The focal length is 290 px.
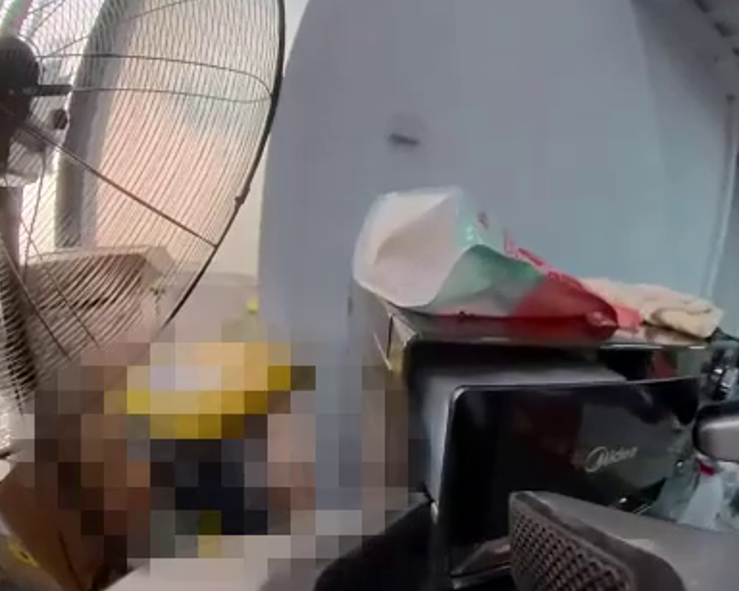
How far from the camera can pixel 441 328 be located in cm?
15.6

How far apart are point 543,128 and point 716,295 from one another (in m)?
2.119

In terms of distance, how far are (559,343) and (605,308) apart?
104 millimetres

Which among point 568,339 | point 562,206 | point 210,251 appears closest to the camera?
point 568,339

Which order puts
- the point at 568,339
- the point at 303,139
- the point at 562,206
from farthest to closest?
the point at 562,206 > the point at 303,139 > the point at 568,339

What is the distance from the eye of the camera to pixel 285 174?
0.817 m

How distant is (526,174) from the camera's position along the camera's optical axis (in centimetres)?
86.5

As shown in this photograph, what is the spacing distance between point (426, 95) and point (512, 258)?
0.879 meters

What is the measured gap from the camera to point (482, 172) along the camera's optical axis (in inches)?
33.71

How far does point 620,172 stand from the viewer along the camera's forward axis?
89.1 centimetres

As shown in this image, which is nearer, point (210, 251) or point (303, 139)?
point (210, 251)

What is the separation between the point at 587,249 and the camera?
0.933 m

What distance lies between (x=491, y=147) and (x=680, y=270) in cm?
133.4

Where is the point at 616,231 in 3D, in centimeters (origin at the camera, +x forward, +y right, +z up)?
(93.5, 99.2, 31.9)

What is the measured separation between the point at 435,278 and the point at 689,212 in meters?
1.891

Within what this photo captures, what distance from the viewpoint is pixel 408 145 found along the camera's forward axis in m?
0.834

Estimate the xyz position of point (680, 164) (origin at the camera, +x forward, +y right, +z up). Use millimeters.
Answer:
(914, 1474, 785)

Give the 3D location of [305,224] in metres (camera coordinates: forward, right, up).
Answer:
(0.841, -0.180, 0.197)

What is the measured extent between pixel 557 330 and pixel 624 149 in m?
1.307

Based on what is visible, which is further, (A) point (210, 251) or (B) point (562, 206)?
(B) point (562, 206)

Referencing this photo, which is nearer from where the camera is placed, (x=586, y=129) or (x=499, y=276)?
(x=499, y=276)

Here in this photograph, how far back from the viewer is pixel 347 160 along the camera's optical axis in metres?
0.828

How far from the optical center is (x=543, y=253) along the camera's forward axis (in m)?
0.918
